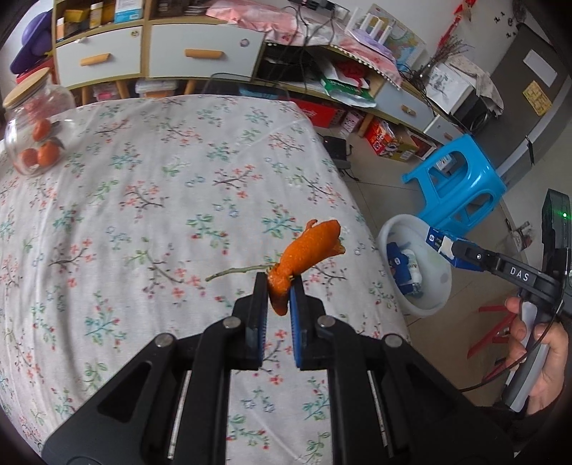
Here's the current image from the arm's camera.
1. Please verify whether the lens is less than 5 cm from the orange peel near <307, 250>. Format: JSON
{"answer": false}
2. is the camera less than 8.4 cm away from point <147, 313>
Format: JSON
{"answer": false}
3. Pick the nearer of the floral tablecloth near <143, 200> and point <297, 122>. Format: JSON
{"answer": "floral tablecloth near <143, 200>"}
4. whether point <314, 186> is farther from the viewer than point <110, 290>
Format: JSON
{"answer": true}
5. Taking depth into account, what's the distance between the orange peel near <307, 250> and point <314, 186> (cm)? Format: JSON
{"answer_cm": 19.6}
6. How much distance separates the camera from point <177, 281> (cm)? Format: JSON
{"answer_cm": 18.3}
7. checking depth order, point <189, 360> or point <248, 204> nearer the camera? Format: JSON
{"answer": "point <189, 360>"}
